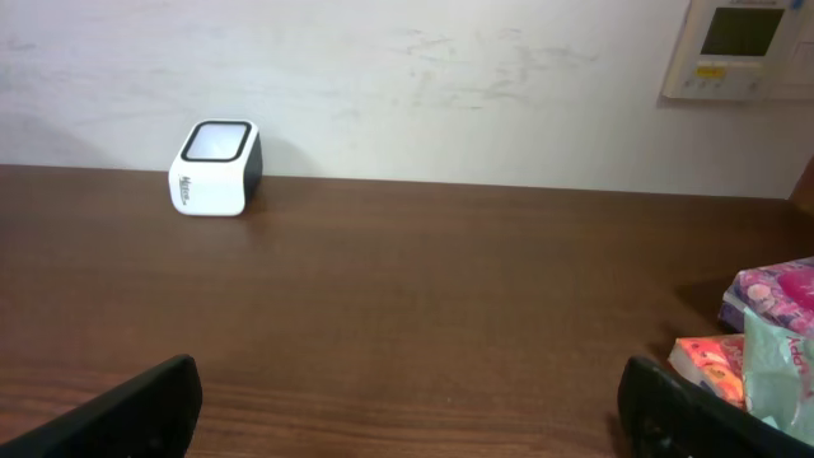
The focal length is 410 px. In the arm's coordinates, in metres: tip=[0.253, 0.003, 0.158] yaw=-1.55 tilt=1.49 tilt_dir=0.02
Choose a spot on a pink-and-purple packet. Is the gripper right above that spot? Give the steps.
Pink-and-purple packet: pixel (772, 288)
Spot straight below the gripper: below the image
Gap right in the image: about 0.299 m
Gap up in the image: about 0.199 m
Image right, in the arm's axes = (cos(yaw), sin(yaw)) = (cos(-1.55), sin(-1.55)) = (0.021, -1.000)
Image up, in the arm's axes = (-sin(yaw), cos(yaw)) = (1.000, 0.021)
Move = gap right * image right + gap up * image up = 0.299 * (0.021, -1.000) + 0.199 * (1.000, 0.021) = (0.205, -0.295) m
New position = tip + move = (0.253, 0.003) + (0.205, -0.295) = (0.458, -0.292) m
Length of the move = sqrt(0.205^2 + (-0.295)^2) = 0.359 m
Lined up (within 0.02 m)? 0.359 >= 0.02, so no
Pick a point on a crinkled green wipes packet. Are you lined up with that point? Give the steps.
Crinkled green wipes packet: pixel (779, 351)
Spot straight below the gripper: below the image
Gap right in the image: about 0.253 m
Gap up in the image: about 0.133 m
Image right, in the arm's axes = (cos(yaw), sin(yaw)) = (cos(-1.55), sin(-1.55)) = (0.021, -1.000)
Image up, in the arm's axes = (-sin(yaw), cos(yaw)) = (1.000, 0.021)
Move = gap right * image right + gap up * image up = 0.253 * (0.021, -1.000) + 0.133 * (1.000, 0.021) = (0.138, -0.250) m
New position = tip + move = (0.253, 0.003) + (0.138, -0.250) = (0.391, -0.247) m
Length of the move = sqrt(0.138^2 + (-0.250)^2) = 0.286 m
Lined up (within 0.02 m)? 0.286 >= 0.02, so no
